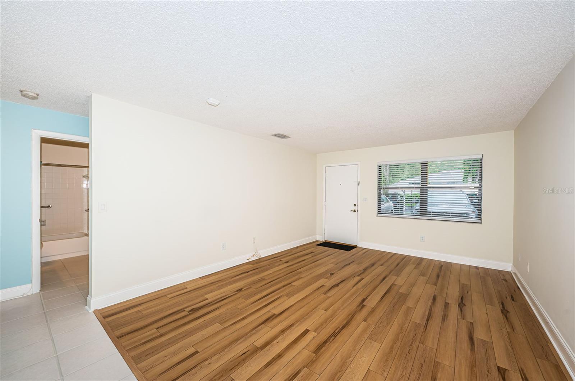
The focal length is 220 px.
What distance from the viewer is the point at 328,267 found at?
156 inches

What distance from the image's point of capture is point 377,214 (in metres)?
5.22

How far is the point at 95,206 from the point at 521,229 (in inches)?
227

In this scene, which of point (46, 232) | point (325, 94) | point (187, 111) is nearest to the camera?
point (325, 94)

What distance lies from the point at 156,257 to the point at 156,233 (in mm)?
327

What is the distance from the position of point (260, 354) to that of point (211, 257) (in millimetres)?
2147

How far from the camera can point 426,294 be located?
2924 millimetres

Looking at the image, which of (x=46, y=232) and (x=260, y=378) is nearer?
(x=260, y=378)

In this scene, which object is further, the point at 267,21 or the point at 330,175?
the point at 330,175

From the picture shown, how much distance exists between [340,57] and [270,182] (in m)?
3.28

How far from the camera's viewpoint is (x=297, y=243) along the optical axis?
5.55m

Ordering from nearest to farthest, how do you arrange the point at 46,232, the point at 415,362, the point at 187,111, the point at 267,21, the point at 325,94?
the point at 267,21
the point at 415,362
the point at 325,94
the point at 187,111
the point at 46,232

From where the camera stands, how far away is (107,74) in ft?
6.88

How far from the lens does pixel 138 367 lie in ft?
5.56

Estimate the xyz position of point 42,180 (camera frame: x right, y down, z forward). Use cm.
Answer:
(-544, -23, 489)

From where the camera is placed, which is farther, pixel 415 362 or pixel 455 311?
pixel 455 311

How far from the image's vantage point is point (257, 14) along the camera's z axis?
1357 mm

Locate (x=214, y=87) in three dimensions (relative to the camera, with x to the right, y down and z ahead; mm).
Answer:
(-768, -1087, 2322)

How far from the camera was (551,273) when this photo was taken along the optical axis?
2139 millimetres

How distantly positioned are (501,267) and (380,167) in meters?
2.80

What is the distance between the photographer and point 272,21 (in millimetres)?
1414

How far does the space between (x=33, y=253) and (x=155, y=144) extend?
7.02 ft

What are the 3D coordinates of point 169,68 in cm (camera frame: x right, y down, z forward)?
(-107, -109, 198)
